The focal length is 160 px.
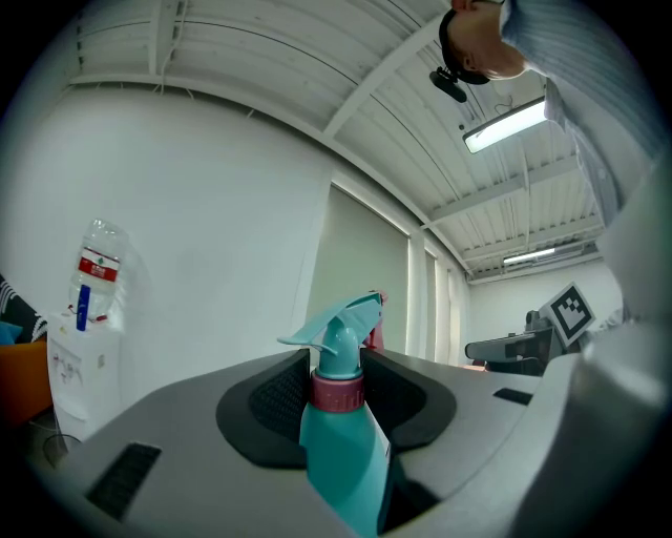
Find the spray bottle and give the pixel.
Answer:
(341,442)

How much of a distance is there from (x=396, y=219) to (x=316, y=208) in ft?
4.42

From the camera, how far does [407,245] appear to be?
240.0cm

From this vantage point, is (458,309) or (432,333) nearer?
(432,333)

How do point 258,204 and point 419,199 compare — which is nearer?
point 258,204

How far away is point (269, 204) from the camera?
1.01m

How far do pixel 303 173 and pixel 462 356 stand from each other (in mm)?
4742

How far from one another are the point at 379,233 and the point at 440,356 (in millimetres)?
2491

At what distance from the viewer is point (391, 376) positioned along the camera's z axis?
6.7 centimetres

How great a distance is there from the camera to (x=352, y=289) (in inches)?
59.89

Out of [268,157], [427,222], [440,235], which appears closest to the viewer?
[268,157]

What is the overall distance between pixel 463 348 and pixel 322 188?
177.94 inches

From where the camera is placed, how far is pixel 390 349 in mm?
1710

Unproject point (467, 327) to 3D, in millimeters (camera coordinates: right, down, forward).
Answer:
(3586, 1563, 3452)

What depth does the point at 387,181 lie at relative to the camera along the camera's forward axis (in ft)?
5.51

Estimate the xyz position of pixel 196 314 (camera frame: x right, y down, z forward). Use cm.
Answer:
(-72.9, 23.4, 65.6)

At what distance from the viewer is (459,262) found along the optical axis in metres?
3.49

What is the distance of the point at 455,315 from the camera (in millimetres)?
2896
